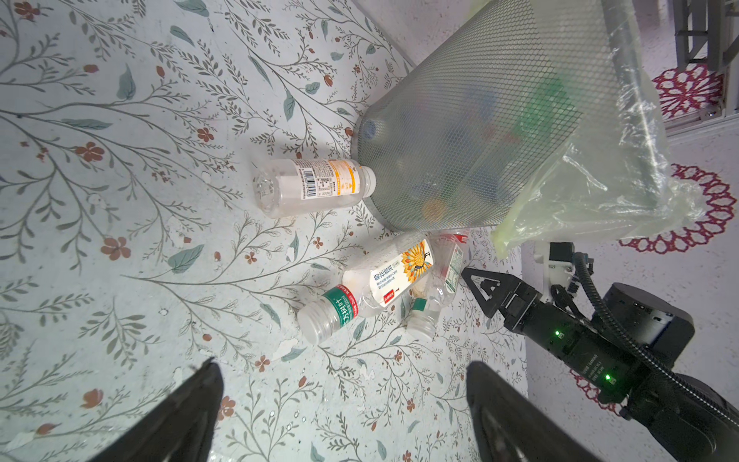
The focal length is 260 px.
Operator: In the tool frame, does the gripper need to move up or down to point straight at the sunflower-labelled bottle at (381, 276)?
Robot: Down.
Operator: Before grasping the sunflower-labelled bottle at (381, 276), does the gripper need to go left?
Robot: No.
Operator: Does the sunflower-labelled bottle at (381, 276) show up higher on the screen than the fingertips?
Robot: Yes.
